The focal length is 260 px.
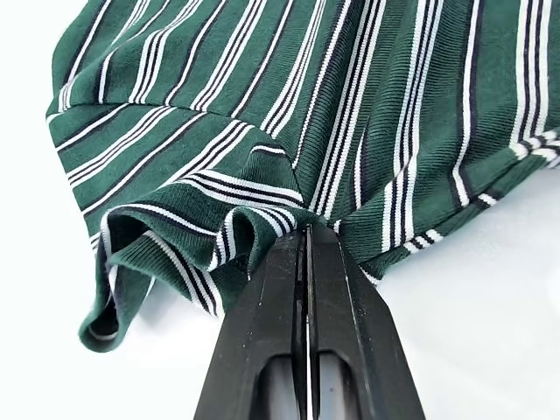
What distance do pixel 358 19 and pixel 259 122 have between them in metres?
0.065

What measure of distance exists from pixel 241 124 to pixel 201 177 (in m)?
0.048

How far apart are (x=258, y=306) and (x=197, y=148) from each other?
110mm

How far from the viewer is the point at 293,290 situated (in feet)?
0.208

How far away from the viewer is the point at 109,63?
172 millimetres

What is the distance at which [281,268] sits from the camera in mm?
70

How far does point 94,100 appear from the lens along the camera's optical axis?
0.565 ft

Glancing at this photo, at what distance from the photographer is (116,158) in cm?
15.9

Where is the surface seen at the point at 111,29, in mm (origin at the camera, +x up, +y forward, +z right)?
(146, 196, -133)

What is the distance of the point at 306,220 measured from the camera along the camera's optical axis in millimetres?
87

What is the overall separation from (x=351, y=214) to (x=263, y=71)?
9.7cm

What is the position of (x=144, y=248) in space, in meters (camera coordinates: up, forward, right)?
(-0.008, 0.089, -0.048)

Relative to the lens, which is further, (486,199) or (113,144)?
(113,144)

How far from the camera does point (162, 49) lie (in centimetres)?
17.1

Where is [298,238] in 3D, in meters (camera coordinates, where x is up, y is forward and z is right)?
(-0.004, 0.083, 0.003)

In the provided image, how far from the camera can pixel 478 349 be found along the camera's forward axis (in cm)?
9.2

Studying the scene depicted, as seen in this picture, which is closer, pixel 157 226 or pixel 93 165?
pixel 157 226

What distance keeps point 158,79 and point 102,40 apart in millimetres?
75

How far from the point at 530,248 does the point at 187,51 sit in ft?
0.668

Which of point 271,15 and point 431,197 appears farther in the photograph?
point 271,15

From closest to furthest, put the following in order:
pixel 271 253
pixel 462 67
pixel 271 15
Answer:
pixel 271 253 → pixel 462 67 → pixel 271 15

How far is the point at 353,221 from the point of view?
9.6 cm

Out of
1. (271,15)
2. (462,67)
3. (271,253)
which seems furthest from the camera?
(271,15)
